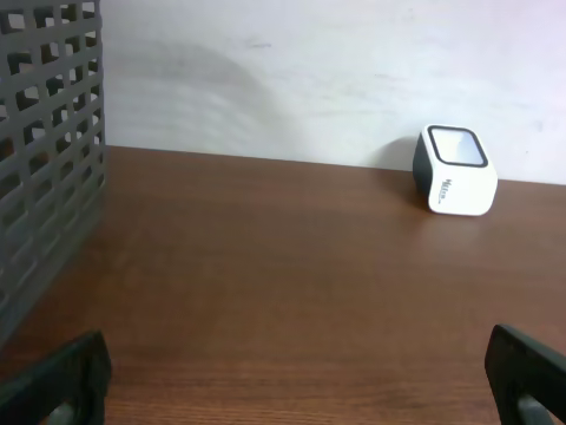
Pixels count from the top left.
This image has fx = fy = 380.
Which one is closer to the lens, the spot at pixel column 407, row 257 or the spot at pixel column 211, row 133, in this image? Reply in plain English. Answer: the spot at pixel column 407, row 257
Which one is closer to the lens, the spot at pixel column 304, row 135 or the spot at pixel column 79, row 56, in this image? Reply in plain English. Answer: the spot at pixel column 79, row 56
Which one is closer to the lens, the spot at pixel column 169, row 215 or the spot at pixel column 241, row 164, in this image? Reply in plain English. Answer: the spot at pixel column 169, row 215
